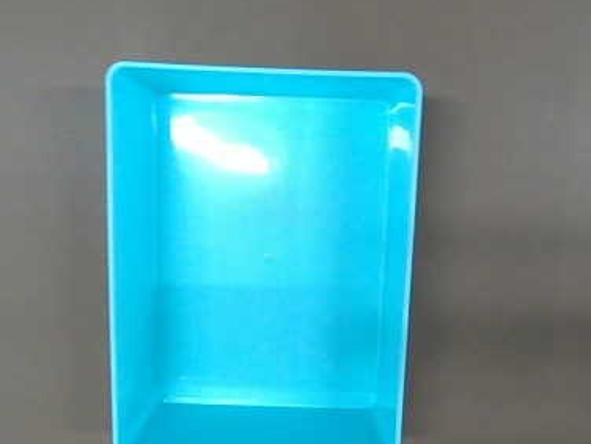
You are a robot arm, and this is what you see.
Query: What's the z-distance of the spot at pixel [271, 405] from the camera, in inches? Number only.
Result: 23.7
Query: What's the z-distance of the spot at pixel [517, 192] from the camera, in inches? Number only.
Result: 22.7
Query: What's the z-distance of the spot at pixel [516, 381] from the camera, in inches? Number only.
Result: 23.3
Query: What's the z-distance of the spot at pixel [244, 353] from the camera, in inches? Number only.
Result: 23.7
Query: What's the z-distance of the spot at pixel [76, 252] from the camera, in inches? Number only.
Result: 23.4
Query: What's the z-distance of the spot at pixel [486, 162] from the camera, in inches? Number only.
Result: 22.7
